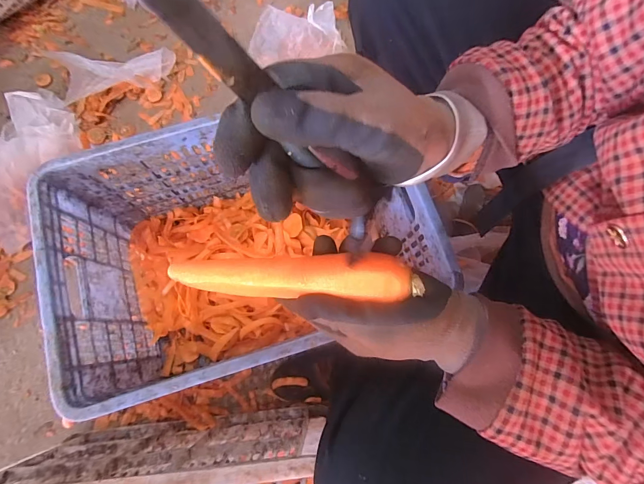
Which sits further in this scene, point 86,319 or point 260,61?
point 260,61

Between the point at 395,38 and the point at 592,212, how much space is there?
265mm

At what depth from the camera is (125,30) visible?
2.820ft

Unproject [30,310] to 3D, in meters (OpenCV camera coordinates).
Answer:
(-0.581, 0.137, 0.689)

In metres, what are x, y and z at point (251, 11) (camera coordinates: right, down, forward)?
(-0.181, -0.586, 0.880)

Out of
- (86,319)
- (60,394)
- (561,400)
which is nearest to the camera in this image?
(561,400)

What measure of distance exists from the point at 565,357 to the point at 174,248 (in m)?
0.62

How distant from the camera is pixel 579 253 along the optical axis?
291mm

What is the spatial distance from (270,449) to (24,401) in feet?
1.72

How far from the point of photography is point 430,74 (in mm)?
391

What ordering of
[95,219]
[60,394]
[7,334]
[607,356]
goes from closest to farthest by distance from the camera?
1. [607,356]
2. [60,394]
3. [95,219]
4. [7,334]

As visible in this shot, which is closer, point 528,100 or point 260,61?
point 528,100

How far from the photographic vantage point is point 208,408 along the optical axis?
0.63 meters

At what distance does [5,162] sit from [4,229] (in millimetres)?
136

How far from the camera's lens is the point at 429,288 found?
27.2 centimetres

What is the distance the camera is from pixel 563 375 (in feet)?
0.76

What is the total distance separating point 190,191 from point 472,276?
544mm

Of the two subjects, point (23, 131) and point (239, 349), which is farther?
point (23, 131)

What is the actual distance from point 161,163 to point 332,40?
20.32 inches

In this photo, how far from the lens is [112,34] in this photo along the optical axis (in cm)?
85.8

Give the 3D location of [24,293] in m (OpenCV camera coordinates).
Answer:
(-0.598, 0.104, 0.694)

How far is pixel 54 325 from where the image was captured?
42.5 centimetres

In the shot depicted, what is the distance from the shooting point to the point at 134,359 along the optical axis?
558 mm
